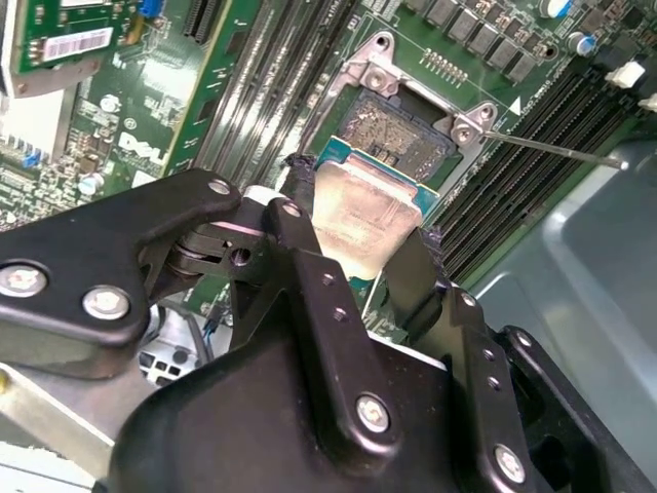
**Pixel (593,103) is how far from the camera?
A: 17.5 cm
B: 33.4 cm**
A

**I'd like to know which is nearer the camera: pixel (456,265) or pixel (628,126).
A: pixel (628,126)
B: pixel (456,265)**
A

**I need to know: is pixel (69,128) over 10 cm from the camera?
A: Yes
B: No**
A

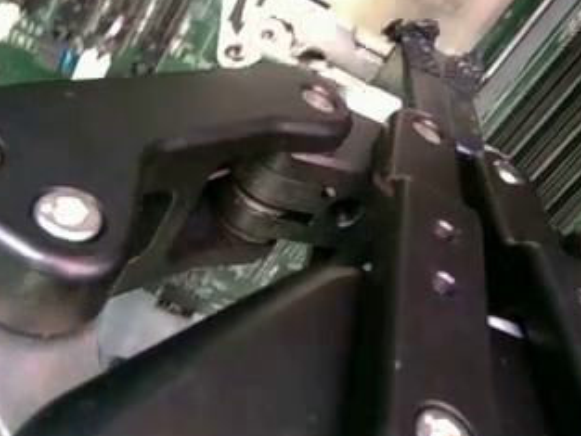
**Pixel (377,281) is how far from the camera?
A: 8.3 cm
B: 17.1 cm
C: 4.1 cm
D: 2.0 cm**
A

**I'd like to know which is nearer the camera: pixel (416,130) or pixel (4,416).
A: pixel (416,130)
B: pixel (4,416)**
B

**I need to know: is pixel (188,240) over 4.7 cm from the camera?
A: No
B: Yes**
B

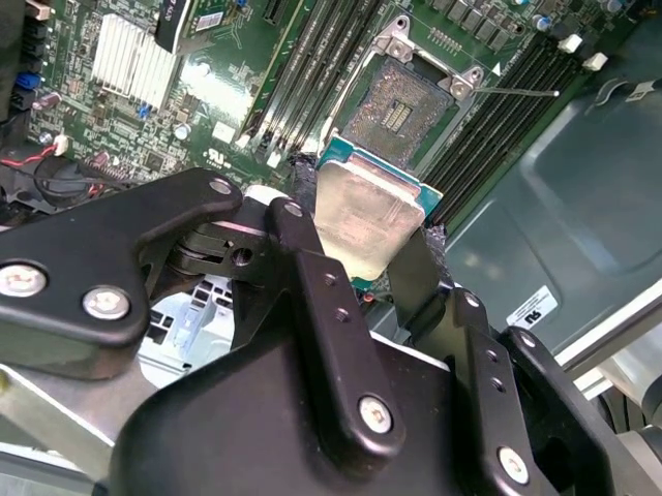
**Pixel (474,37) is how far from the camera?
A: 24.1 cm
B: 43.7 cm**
A

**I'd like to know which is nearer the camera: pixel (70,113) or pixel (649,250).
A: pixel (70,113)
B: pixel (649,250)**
B

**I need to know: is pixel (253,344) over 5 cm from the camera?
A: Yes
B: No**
A

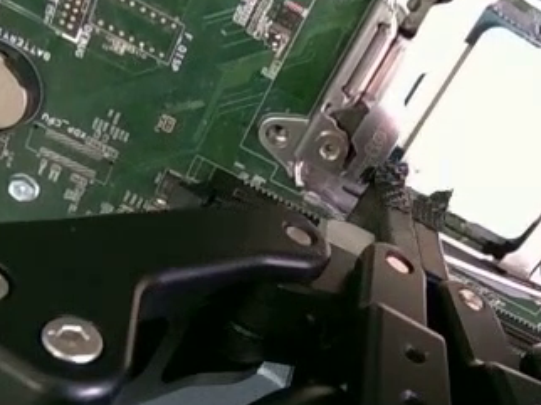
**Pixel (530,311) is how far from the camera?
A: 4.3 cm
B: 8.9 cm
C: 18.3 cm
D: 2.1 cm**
C

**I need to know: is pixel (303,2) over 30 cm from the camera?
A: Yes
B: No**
B

